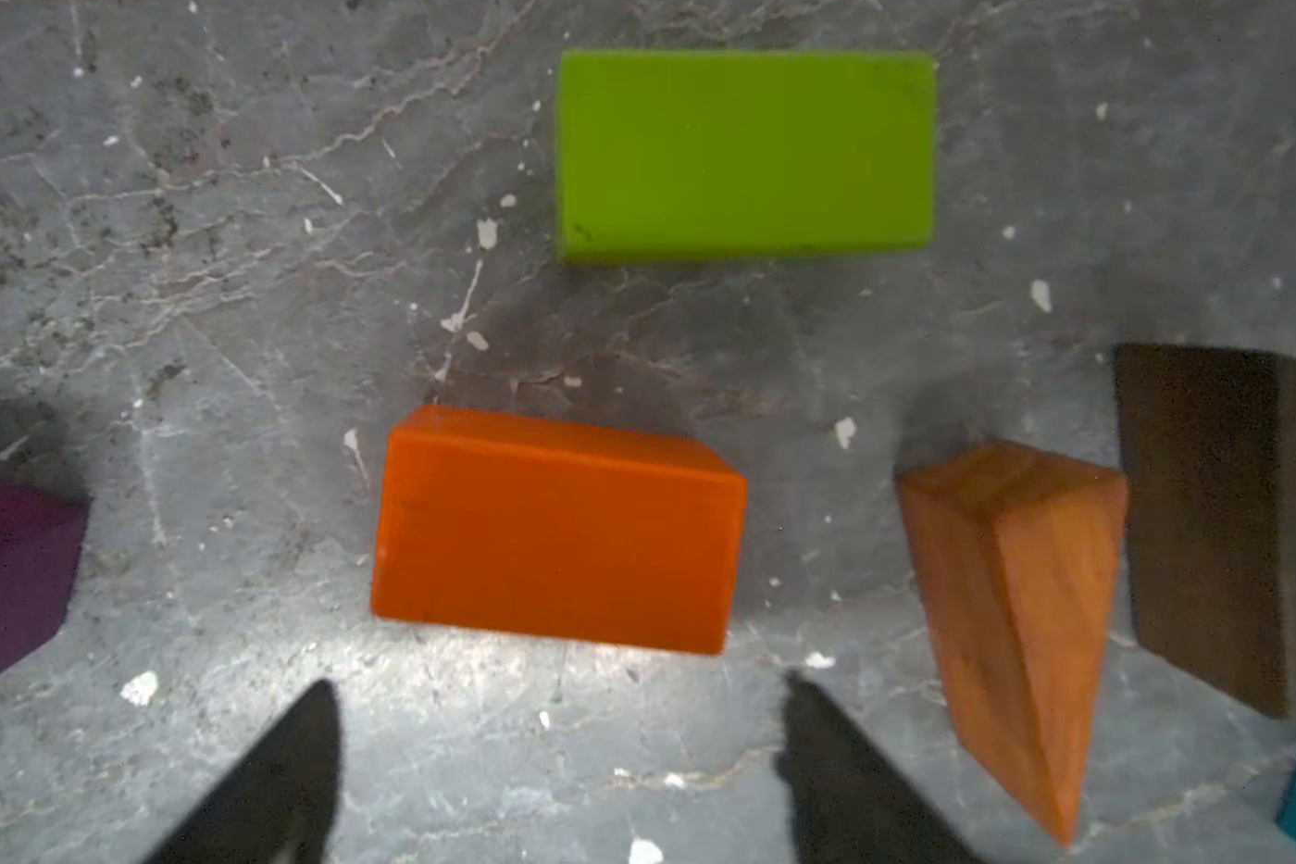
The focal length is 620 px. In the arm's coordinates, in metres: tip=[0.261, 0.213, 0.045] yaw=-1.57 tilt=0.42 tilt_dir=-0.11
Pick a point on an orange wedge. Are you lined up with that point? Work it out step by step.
Orange wedge: pixel (1016, 615)
Spot straight below the gripper: (570, 602)
Offset right in the image ≈ 0.077 m
Offset up in the image ≈ 0.008 m (measured parallel to the ground, though from here the point appears below the landing spot)
Image right, in the arm's axes = (cos(yaw), sin(yaw)) = (cos(-1.57), sin(-1.57)) = (0.001, -1.000)
Image up, in the arm's axes = (-sin(yaw), cos(yaw)) = (1.000, 0.001)
Move = offset right × image right + offset up × image up = 0.077 × (0.001, -1.000) + 0.008 × (1.000, 0.001) = (0.008, -0.077) m
Goal = tip + move = (0.261, 0.213) + (0.008, -0.077) = (0.269, 0.136) m
Distance to move = √(0.008² + (-0.077)²) = 0.077 m
Lined up (within 0.02 m)? 0.077 ≥ 0.02, so no
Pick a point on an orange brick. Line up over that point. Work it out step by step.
Orange brick: pixel (554, 530)
Spot straight below the gripper: (570, 602)
Offset right in the image ≈ -0.004 m
Offset up in the image ≈ 0.024 m
Image right, in the arm's axes = (cos(yaw), sin(yaw)) = (cos(-1.57), sin(-1.57)) = (0.001, -1.000)
Image up, in the arm's axes = (-sin(yaw), cos(yaw)) = (1.000, 0.001)
Move = offset right × image right + offset up × image up = -0.004 × (0.001, -1.000) + 0.024 × (1.000, 0.001) = (0.024, 0.004) m
Goal = tip + move = (0.261, 0.213) + (0.024, 0.004) = (0.285, 0.217) m
Distance to move = √(0.024² + 0.004²) = 0.024 m
Already lined up (within 0.02 m)? 0.024 ≥ 0.02, so no
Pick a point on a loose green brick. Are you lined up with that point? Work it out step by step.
Loose green brick: pixel (746, 155)
Spot straight below the gripper: (570, 602)
Offset right in the image ≈ 0.026 m
Offset up in the image ≈ 0.081 m
Image right, in the arm's axes = (cos(yaw), sin(yaw)) = (cos(-1.57), sin(-1.57)) = (0.001, -1.000)
Image up, in the arm's axes = (-sin(yaw), cos(yaw)) = (1.000, 0.001)
Move = offset right × image right + offset up × image up = 0.026 × (0.001, -1.000) + 0.081 × (1.000, 0.001) = (0.081, -0.026) m
Goal = tip + move = (0.261, 0.213) + (0.081, -0.026) = (0.342, 0.187) m
Distance to move = √(0.081² + (-0.026)²) = 0.085 m
Lined up (within 0.02 m)? 0.085 ≥ 0.02, so no
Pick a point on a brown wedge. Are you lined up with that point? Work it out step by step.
Brown wedge: pixel (1237, 518)
Spot straight below the gripper: (570, 602)
Offset right in the image ≈ 0.125 m
Offset up in the image ≈ 0.022 m
Image right, in the arm's axes = (cos(yaw), sin(yaw)) = (cos(-1.57), sin(-1.57)) = (0.001, -1.000)
Image up, in the arm's axes = (-sin(yaw), cos(yaw)) = (1.000, 0.001)
Move = offset right × image right + offset up × image up = 0.125 × (0.001, -1.000) + 0.022 × (1.000, 0.001) = (0.022, -0.125) m
Goal = tip + move = (0.261, 0.213) + (0.022, -0.125) = (0.283, 0.088) m
Distance to move = √(0.022² + (-0.125)²) = 0.127 m
Lined up (within 0.02 m)? 0.127 ≥ 0.02, so no
